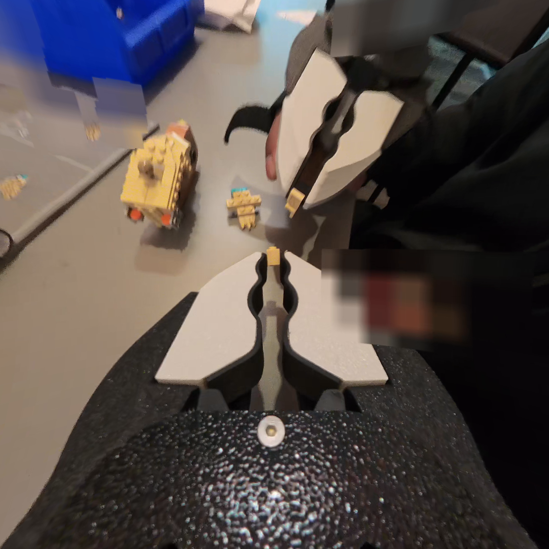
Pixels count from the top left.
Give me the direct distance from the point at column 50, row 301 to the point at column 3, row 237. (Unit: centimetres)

It's about 6 centimetres.

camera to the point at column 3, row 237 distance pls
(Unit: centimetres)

Roughly 18 centimetres.

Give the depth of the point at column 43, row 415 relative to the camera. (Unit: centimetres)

Approximately 14 centimetres.

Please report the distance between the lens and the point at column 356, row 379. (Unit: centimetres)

Looks like 6 centimetres.

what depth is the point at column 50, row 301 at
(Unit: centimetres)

That's 17 centimetres.

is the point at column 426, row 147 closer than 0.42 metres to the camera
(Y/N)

Y

